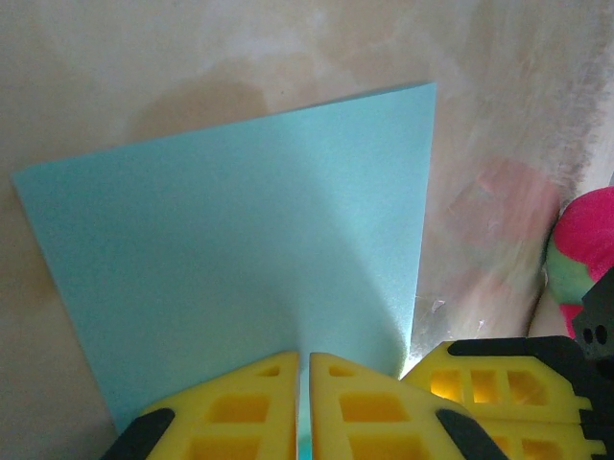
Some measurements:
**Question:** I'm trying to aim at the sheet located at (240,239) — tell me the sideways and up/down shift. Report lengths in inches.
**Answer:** 0.5 inches left and 1.6 inches up

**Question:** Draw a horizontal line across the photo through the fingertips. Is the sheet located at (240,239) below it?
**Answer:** no

